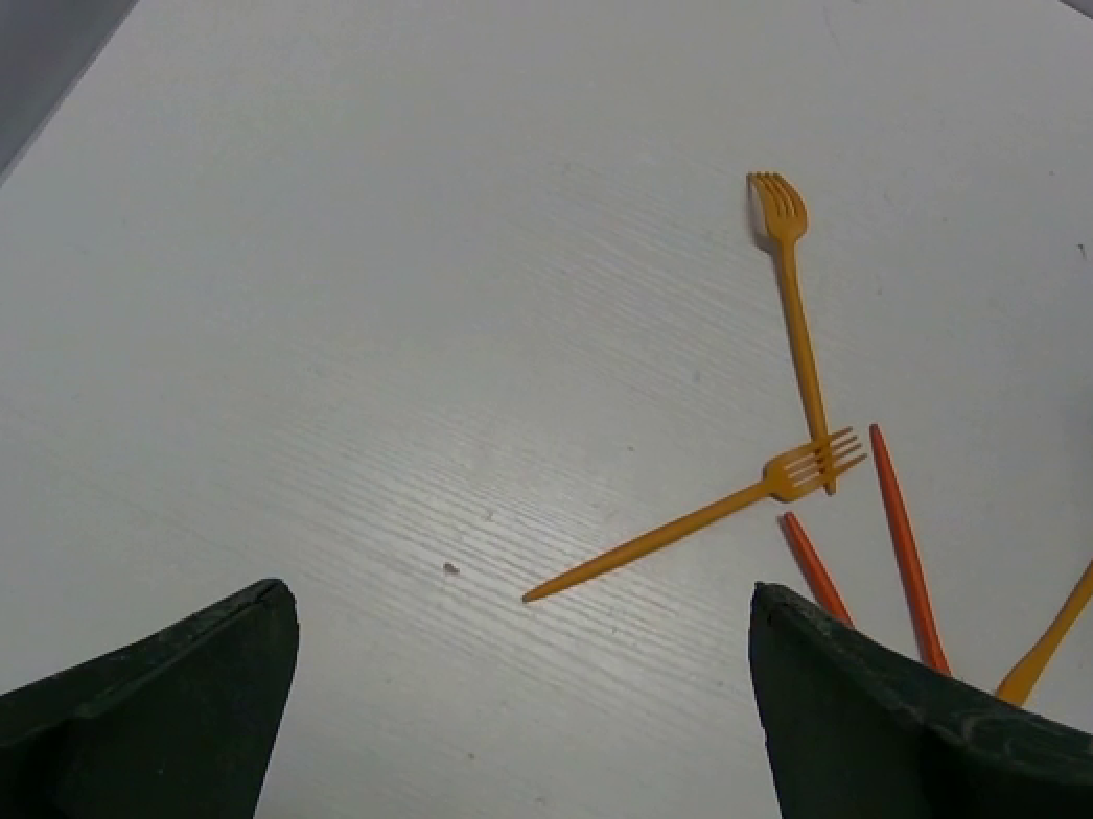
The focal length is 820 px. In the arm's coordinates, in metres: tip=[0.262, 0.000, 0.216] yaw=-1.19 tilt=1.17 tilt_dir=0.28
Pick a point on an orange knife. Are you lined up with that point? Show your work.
Orange knife: pixel (1087, 594)
Spot straight below the gripper: (425, 679)
Offset right in the image ≈ 0.329 m
Offset up in the image ≈ 0.048 m
Image right, in the arm's axes = (cos(yaw), sin(yaw)) = (cos(-1.19), sin(-1.19)) = (0.372, -0.928)
Image up, in the arm's axes = (-sin(yaw), cos(yaw)) = (0.928, 0.372)
Move = offset right × image right + offset up × image up = 0.329 × (0.372, -0.928) + 0.048 × (0.928, 0.372) = (0.167, -0.287) m
Target = tip + move = (0.262, 0.000) + (0.167, -0.287) = (0.429, -0.287) m
Length of the move = √(0.167² + (-0.287)²) = 0.332 m
Lined up (within 0.02 m)? 0.332 ≥ 0.02, so no
